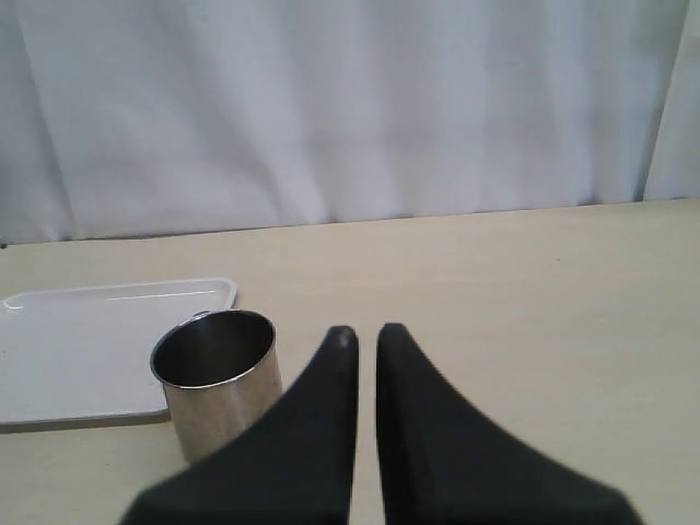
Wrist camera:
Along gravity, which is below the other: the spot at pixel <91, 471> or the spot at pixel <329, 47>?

the spot at pixel <91, 471>

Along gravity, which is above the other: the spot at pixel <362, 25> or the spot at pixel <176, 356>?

the spot at pixel <362, 25>

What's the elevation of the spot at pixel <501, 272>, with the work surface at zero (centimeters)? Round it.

about 0 cm

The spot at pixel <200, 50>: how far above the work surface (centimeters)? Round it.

about 23 cm

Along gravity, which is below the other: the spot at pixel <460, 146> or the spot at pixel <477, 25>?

the spot at pixel <460, 146>

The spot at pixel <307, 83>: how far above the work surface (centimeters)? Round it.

about 19 cm

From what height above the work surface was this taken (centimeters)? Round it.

about 29 cm

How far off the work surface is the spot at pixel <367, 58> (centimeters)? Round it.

about 21 cm

